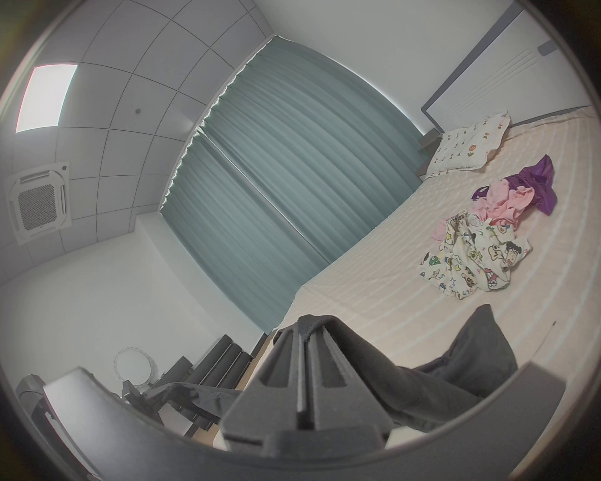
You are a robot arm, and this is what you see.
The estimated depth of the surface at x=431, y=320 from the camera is 31 cm.
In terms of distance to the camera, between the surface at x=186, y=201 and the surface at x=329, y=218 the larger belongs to the surface at x=186, y=201.
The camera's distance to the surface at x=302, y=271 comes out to 197 cm.
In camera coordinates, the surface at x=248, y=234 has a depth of 202 cm.
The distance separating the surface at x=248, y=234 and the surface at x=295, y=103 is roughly 165 cm.
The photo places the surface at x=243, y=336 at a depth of 217 cm.
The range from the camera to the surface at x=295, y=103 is 144 cm.
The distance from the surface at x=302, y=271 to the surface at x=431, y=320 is 169 cm.
